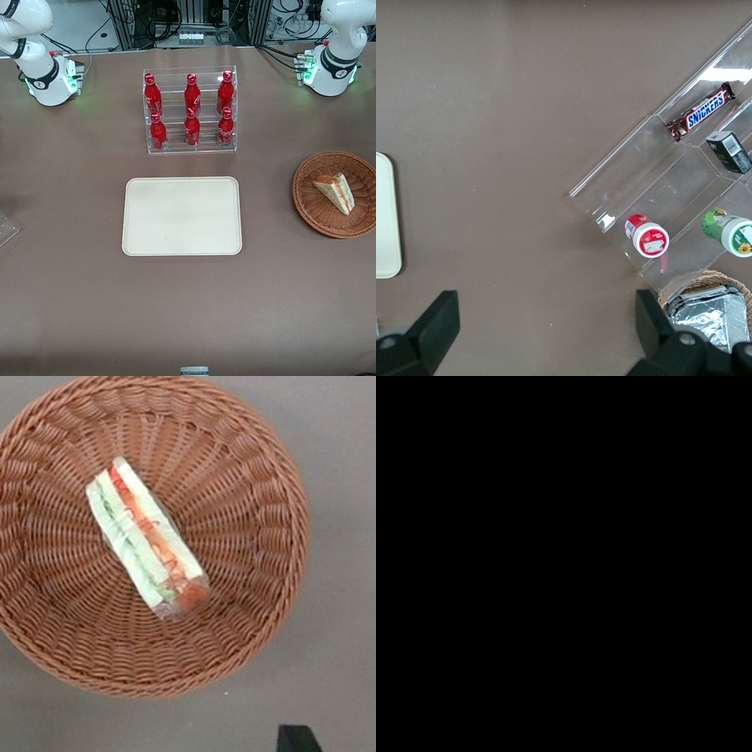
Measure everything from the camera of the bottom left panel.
* **range to the sandwich at <147, 543> (cm):** 50.4
* **object width the sandwich at <147, 543> (cm):** 5.2
* **the reddish-brown wicker basket at <23, 587> distance to camera (cm):** 59.7
